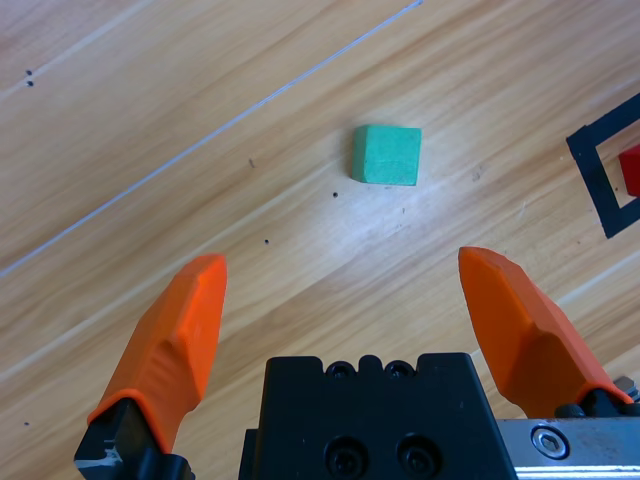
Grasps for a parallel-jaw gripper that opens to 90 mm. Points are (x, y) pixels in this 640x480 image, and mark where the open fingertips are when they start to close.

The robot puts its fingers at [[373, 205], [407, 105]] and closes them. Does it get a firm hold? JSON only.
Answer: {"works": true}

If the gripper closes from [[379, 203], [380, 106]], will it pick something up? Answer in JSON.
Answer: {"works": true}

